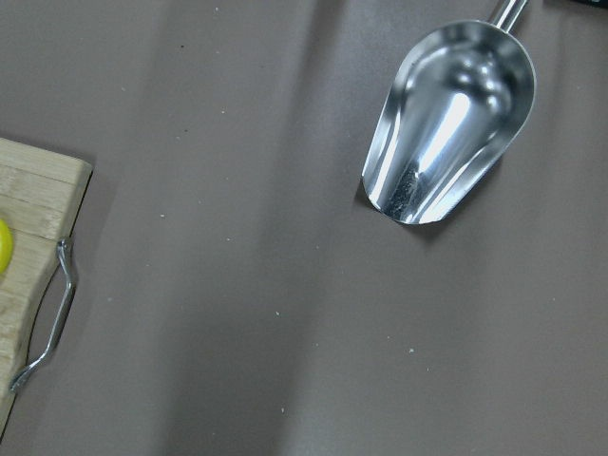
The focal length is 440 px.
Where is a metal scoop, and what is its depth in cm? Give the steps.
Position in the image: (461, 97)
Endpoints: (401, 66), (507, 146)
Apparent size = √((507 - 401)² + (146 - 66)²) = 133 px
True size ≈ 9.5 cm
Distance = focal length · true size / apparent size = 440 · 9.5 / 133 = 31.4 cm
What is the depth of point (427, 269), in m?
0.334
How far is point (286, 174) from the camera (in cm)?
34.8
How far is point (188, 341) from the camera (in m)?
0.332
